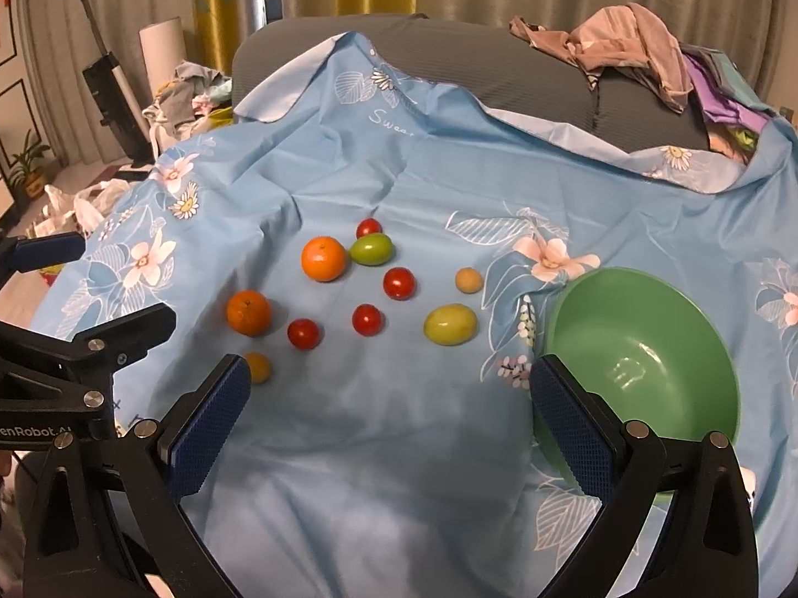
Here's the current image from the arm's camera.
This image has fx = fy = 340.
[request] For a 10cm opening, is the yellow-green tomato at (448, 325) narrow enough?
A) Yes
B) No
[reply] A
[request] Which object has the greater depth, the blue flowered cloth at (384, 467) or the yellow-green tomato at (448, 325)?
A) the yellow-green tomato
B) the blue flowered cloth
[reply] A
